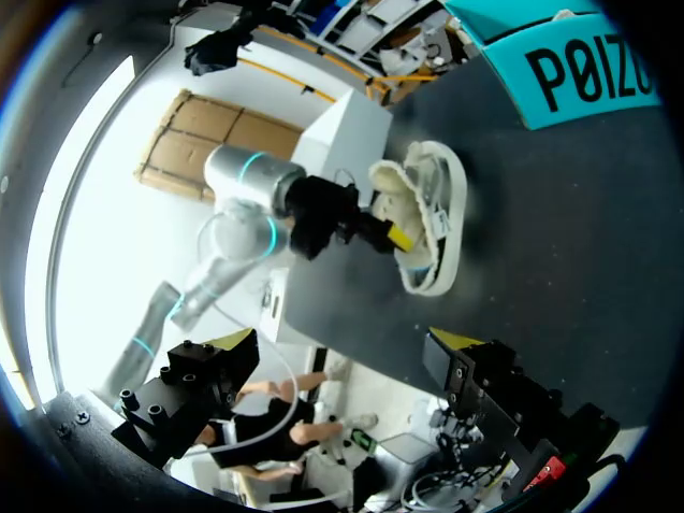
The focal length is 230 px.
From the lens, the spot at pixel (243,232) is about 35.1 centimeters away.
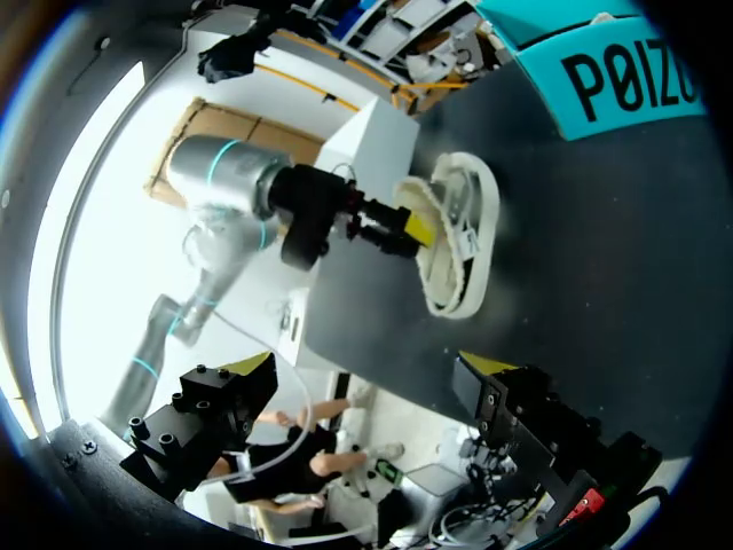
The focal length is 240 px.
From the lens, the spot at pixel (205,169) is about 24.0 centimeters away.
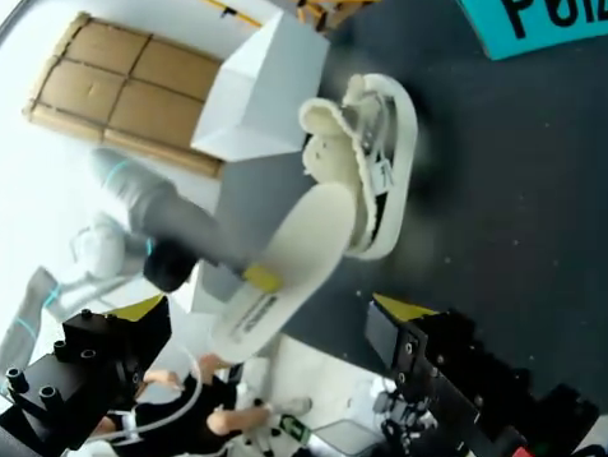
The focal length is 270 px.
From the lens, the spot at pixel (140,158) is about 134.3 centimeters away.
